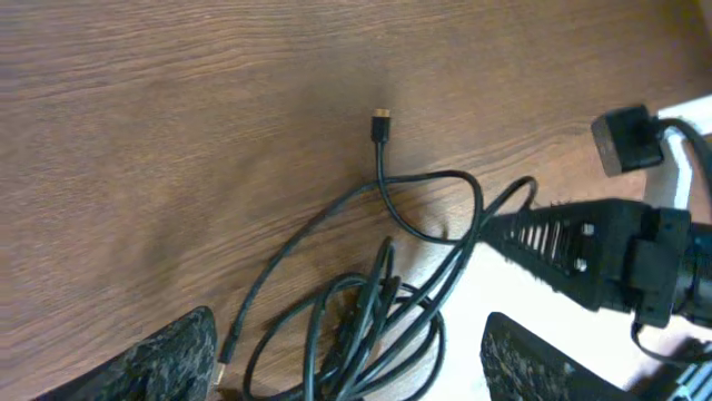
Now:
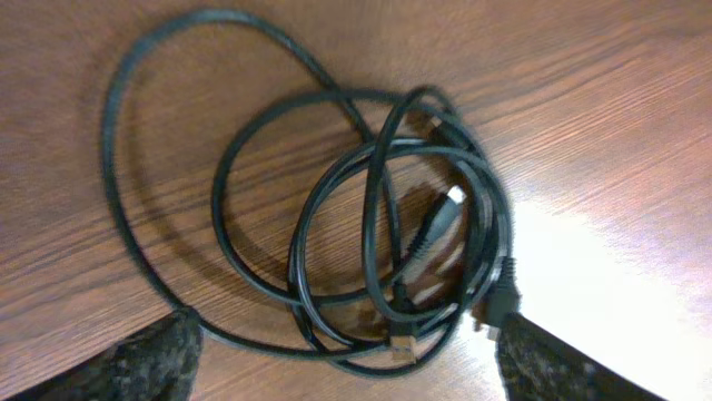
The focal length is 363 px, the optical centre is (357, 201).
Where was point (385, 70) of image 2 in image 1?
[423, 145]
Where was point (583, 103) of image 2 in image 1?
[527, 167]
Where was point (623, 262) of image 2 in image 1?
hidden
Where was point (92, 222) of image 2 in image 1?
[273, 221]
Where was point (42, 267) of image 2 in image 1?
[246, 247]
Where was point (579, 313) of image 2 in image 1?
[536, 294]
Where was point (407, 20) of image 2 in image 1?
[433, 118]
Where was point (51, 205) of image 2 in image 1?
[252, 211]
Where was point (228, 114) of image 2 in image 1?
[344, 164]
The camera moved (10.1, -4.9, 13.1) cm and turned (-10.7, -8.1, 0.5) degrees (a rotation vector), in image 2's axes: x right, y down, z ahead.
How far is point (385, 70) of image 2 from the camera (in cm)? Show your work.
Same point in image 1: (423, 145)
Lens distortion: small
Corrected for the turn = (423, 145) rotated by (10.7, 8.1, -0.5) degrees = (482, 68)
Disparity in x = 482 − 385 = 97 px
Pixels from centre = 482 − 357 = 125 px
Depth = (focal length × move right − pixels from centre × move ahead) / disparity = (363 × 10.1 − 125 × 13.1) / 97 = (3666.3 − 1637.5) / 97 = 2028.8 / 97 = 20.9 cm
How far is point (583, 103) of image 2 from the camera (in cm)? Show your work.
Same point in image 1: (527, 167)
Lens distortion: small
Corrected for the turn = (527, 167) rotated by (10.7, 8.1, -0.5) degrees = (602, 89)
Disparity in x = 602 − 583 = 19 px
Pixels from centre = 602 − 357 = 245 px
Depth = (focal length × move right − pixels from centre × move ahead) / disparity = (363 × 10.1 − 245 × 13.1) / 19 = (3666.3 − 3209.5) / 19 = 456.8 / 19 = 24.0 cm
